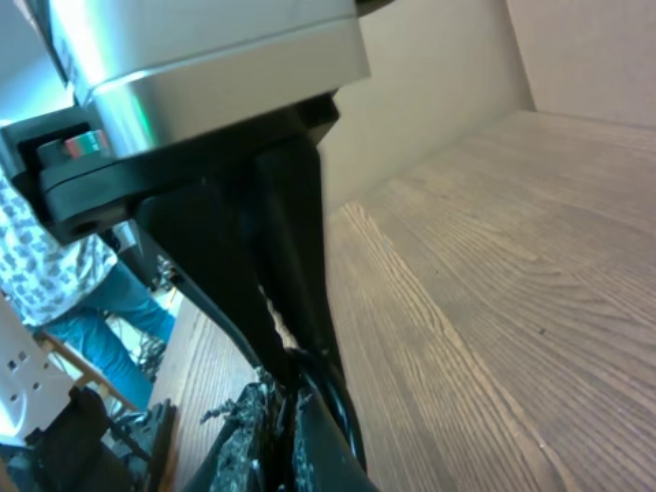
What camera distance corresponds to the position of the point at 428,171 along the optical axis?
2.897ft

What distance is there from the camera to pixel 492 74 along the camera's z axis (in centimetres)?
90.5

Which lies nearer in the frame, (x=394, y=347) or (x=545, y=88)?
(x=394, y=347)

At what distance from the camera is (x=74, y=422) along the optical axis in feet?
1.25

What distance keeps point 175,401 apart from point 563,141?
2.310ft

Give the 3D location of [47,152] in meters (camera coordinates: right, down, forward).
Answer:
(-0.068, -0.023, 0.103)

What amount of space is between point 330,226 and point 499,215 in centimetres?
34.8

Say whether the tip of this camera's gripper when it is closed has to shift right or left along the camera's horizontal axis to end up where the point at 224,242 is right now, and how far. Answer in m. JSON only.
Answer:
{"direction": "left", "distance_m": 0.020}

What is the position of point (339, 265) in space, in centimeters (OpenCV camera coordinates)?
(1.7, 3.2, 72.3)

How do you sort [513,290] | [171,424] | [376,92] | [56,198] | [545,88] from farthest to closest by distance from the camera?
[376,92] → [545,88] → [171,424] → [513,290] → [56,198]

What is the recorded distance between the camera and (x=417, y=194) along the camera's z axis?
811mm

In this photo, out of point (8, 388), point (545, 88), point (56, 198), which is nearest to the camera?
point (56, 198)

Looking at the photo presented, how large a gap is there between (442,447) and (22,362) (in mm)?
347

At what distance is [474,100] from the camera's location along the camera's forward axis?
0.92 metres

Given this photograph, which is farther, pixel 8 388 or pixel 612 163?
pixel 612 163

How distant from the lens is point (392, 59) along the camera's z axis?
2.856ft

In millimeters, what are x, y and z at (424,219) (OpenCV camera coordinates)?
(152, -42, 720)

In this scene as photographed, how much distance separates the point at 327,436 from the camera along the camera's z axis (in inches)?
2.71

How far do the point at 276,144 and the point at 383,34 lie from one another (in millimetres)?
827

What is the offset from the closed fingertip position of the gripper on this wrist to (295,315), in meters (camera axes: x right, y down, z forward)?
(-0.002, -0.014, 0.038)

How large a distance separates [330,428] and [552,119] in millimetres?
878

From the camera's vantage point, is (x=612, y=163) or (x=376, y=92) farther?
(x=376, y=92)

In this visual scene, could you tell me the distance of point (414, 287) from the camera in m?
0.57

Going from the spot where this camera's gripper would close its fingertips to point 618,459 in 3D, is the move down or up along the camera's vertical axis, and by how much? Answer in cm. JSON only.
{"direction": "down", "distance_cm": 10.5}

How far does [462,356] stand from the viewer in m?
0.44

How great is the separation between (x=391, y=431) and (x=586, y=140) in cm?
54.2

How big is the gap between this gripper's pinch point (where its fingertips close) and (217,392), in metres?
0.53
